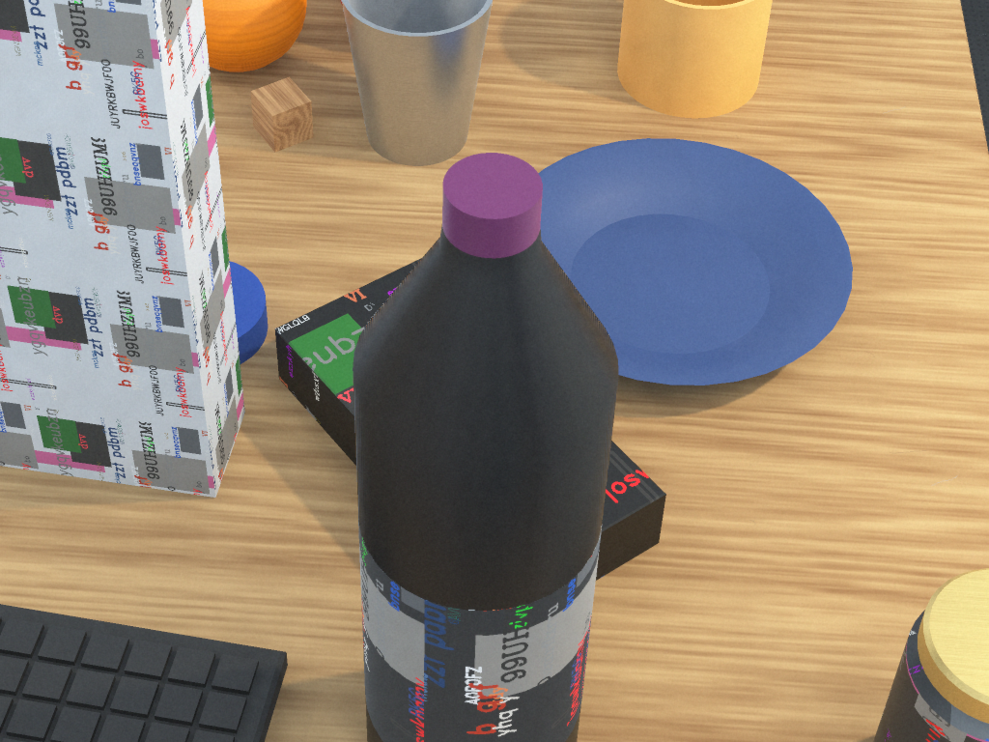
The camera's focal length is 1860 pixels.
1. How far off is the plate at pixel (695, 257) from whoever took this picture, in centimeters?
98.6 cm
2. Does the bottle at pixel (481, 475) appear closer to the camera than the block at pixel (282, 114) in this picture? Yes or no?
Yes
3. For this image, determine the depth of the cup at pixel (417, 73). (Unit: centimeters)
97.8 cm
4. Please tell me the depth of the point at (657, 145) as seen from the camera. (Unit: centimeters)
101.8 cm
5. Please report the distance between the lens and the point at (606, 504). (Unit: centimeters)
82.7 cm
